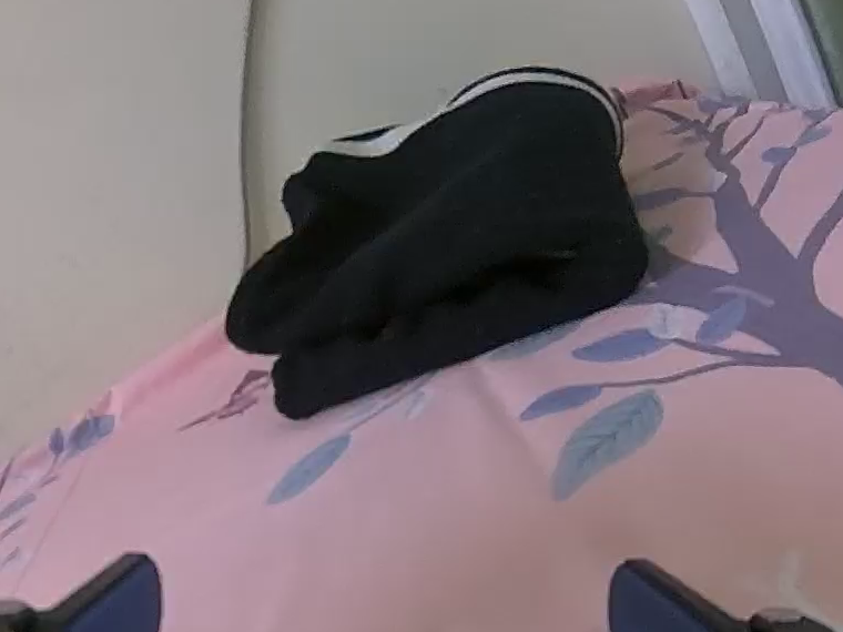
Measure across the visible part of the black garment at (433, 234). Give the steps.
True span ≈ 19.6 cm
Endpoints: (227, 310), (620, 166)
Span in pixels = √((620 - 227)² + (310 - 166)²) = 419 px
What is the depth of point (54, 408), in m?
0.57
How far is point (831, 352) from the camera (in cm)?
21.5
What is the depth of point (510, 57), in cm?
55.8
